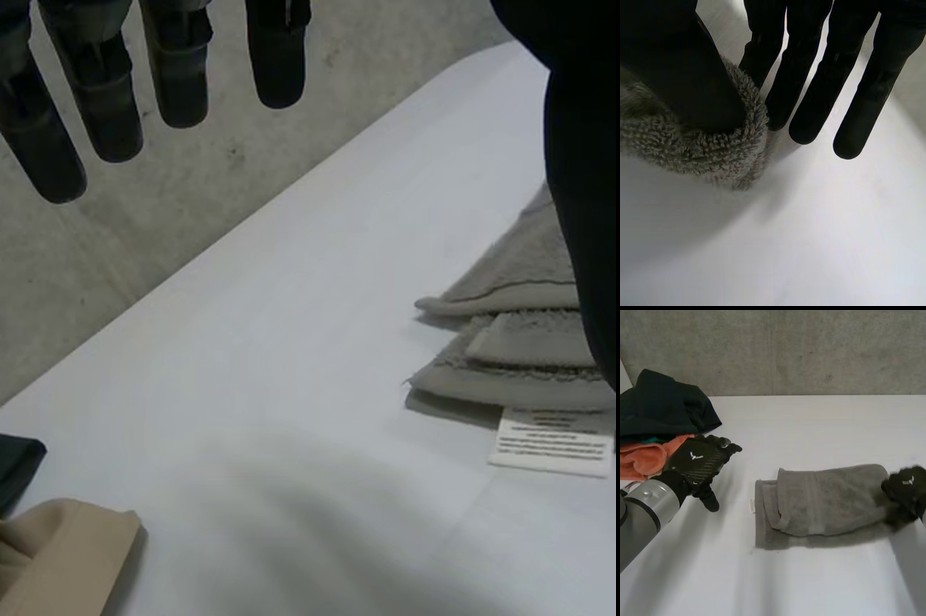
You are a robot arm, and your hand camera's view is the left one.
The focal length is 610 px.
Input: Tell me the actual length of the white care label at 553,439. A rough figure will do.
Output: 4 cm
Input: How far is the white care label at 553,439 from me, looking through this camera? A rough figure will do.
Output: 23 cm
